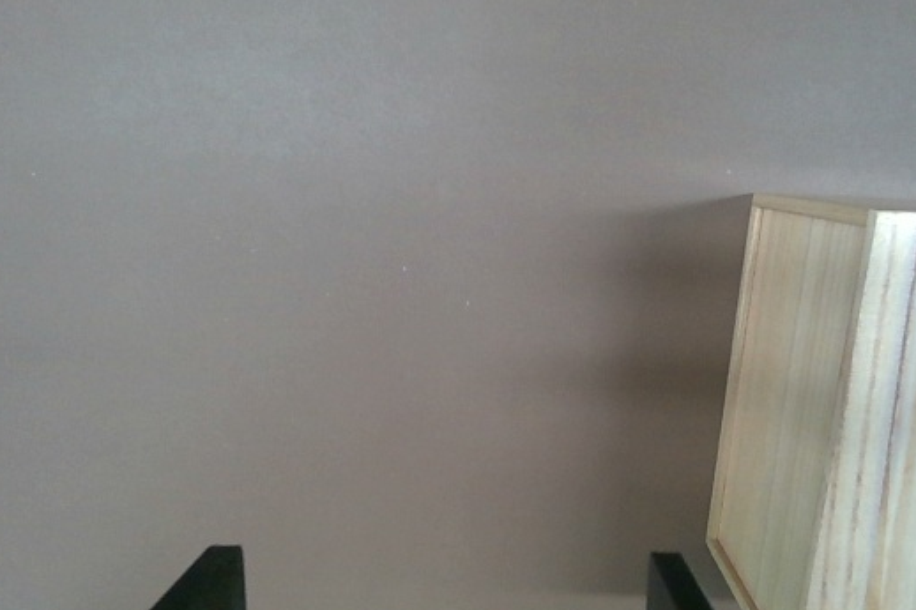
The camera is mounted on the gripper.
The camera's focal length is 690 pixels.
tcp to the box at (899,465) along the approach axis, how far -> 27.4 cm
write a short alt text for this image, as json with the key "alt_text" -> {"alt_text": "a pale wooden object casting a soft shadow on a plain grey surface, with two dark gripper tips at the bottom edge"}
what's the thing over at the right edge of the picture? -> a light wooden box
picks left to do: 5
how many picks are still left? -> 5 picks
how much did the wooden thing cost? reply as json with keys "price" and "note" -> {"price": null, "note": "can't tell the price from a photo"}
